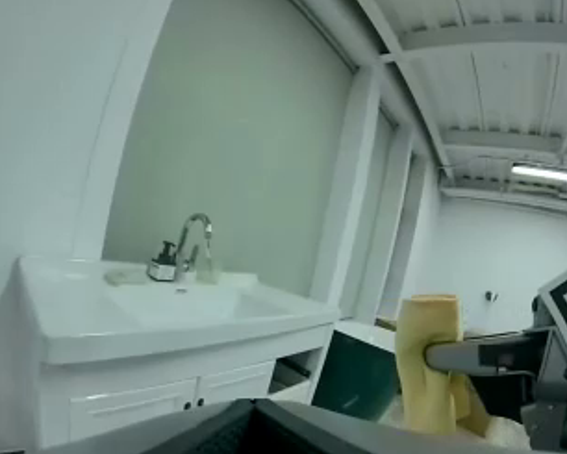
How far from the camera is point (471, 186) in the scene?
15.110 feet

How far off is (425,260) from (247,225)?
13.153 feet

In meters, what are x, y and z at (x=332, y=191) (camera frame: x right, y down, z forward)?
(0.391, -0.282, 2.236)

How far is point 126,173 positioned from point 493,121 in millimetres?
4012

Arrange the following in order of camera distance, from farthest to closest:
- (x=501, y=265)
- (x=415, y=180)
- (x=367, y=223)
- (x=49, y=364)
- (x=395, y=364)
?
(x=501, y=265), (x=415, y=180), (x=367, y=223), (x=395, y=364), (x=49, y=364)

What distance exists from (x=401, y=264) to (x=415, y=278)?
79.2 cm

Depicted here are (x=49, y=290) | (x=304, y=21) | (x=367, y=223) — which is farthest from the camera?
(x=367, y=223)

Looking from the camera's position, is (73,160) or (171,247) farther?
(171,247)

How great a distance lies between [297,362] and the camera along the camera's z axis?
3.563ft

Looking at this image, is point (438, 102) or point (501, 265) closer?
point (438, 102)

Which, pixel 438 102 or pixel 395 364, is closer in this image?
pixel 395 364

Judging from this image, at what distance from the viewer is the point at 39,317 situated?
34.5 centimetres

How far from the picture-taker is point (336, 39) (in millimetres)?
2041

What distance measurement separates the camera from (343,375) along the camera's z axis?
4.417 ft

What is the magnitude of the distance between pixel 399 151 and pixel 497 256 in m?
2.883

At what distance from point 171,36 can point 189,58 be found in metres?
0.129

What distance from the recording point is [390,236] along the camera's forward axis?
297.6 centimetres

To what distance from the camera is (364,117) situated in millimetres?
2236

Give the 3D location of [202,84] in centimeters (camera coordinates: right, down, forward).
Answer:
(-36.2, -68.1, 122.4)

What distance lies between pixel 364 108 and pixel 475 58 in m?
1.250

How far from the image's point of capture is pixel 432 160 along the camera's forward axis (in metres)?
4.069

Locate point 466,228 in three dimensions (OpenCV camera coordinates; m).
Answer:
(3.218, -0.027, 4.585)

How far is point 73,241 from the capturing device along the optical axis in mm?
723
